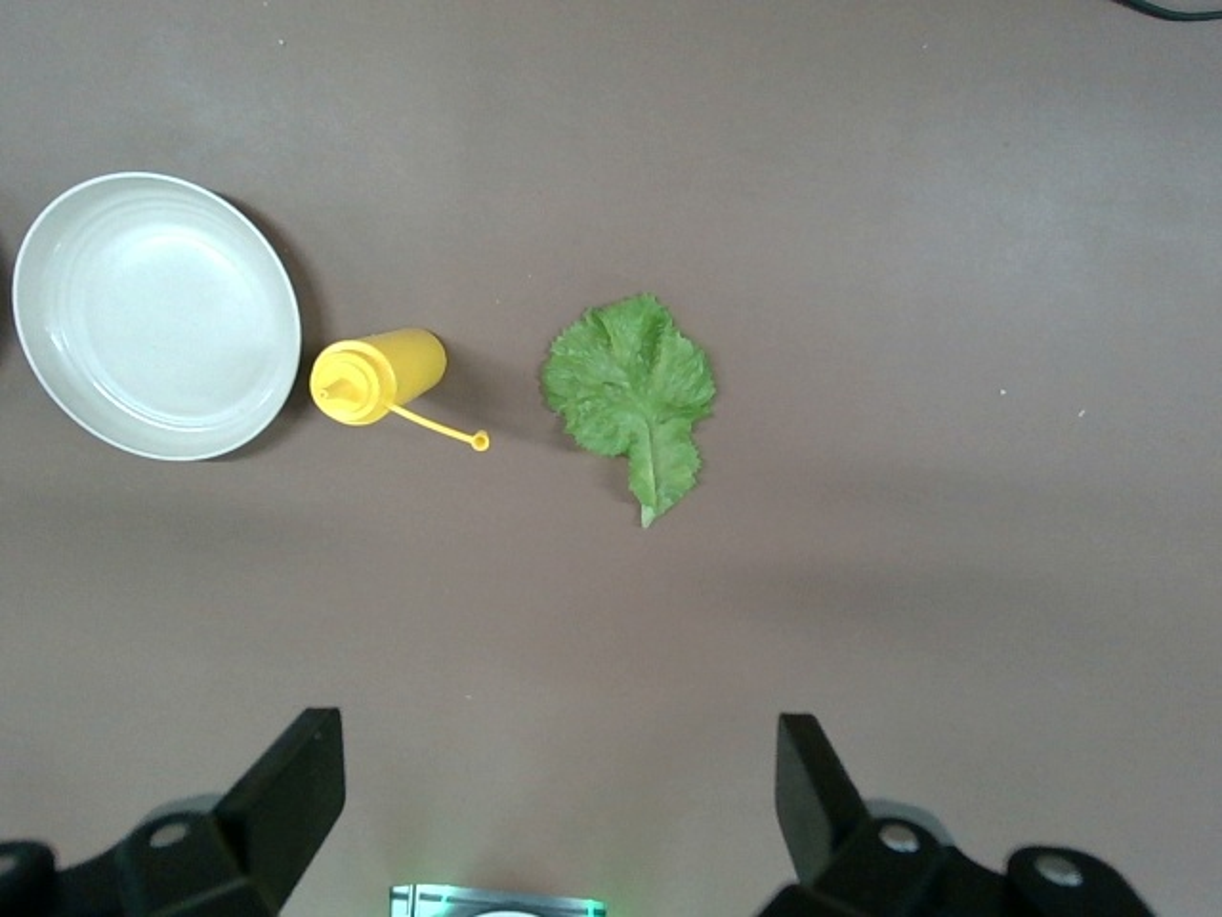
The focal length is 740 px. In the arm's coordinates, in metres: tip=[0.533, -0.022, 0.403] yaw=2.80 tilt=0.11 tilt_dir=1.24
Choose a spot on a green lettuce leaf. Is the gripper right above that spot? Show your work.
Green lettuce leaf: at (631, 386)
Going straight down, the gripper lands at: (593, 428)
Offset right in the picture ≈ 0.027 m
Offset up in the picture ≈ 0.029 m
Picture right, in the arm's axes = (cos(yaw), sin(yaw)) = (cos(2.80), sin(2.80)) = (-0.942, 0.335)
Picture up, in the arm's axes = (-sin(yaw), cos(yaw)) = (-0.335, -0.942)
Move = offset right · picture right + offset up · picture up = 0.027 · (-0.942, 0.335) + 0.029 · (-0.335, -0.942) = (-0.035, -0.018) m
New position = tip + move = (0.533, -0.022) + (-0.035, -0.018) = (0.498, -0.040) m
Length of the move = √((-0.035)² + (-0.018)²) = 0.039 m
Lined up (within 0.02 m)? 0.039 ≥ 0.02, so no
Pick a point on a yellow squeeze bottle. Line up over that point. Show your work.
Yellow squeeze bottle: at (363, 381)
Going straight down, the gripper lands at: (593, 428)
Offset right in the picture ≈ -0.122 m
Offset up in the picture ≈ 0.050 m
Picture right, in the arm's axes = (cos(yaw), sin(yaw)) = (cos(2.80), sin(2.80)) = (-0.942, 0.335)
Picture up, in the arm's axes = (-sin(yaw), cos(yaw)) = (-0.335, -0.942)
Move = offset right · picture right + offset up · picture up = -0.122 · (-0.942, 0.335) + 0.050 · (-0.335, -0.942) = (0.098, -0.088) m
New position = tip + move = (0.533, -0.022) + (0.098, -0.088) = (0.631, -0.110) m
Length of the move = √(0.098² + (-0.088)²) = 0.132 m
Already lined up (within 0.02 m)? 0.132 ≥ 0.02, so no
